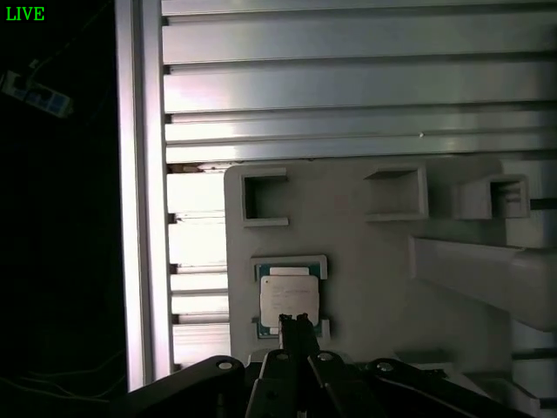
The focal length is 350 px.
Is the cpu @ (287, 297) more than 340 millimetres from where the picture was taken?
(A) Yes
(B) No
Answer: B
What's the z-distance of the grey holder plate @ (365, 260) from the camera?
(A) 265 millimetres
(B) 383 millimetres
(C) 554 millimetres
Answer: A
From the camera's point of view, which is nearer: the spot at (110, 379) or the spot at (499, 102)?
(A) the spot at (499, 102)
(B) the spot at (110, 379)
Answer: A
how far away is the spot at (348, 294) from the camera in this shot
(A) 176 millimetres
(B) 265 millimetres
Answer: B
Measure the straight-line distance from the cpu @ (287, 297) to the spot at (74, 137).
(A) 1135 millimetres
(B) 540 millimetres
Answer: A
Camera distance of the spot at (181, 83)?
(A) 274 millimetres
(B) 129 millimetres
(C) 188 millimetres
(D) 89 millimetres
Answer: A
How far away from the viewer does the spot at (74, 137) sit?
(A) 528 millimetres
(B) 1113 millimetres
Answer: B
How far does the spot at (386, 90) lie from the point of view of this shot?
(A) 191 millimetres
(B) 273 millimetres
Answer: B
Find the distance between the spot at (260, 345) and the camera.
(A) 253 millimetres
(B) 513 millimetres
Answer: A
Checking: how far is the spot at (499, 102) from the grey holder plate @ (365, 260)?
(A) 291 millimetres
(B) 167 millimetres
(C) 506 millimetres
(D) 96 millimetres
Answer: B
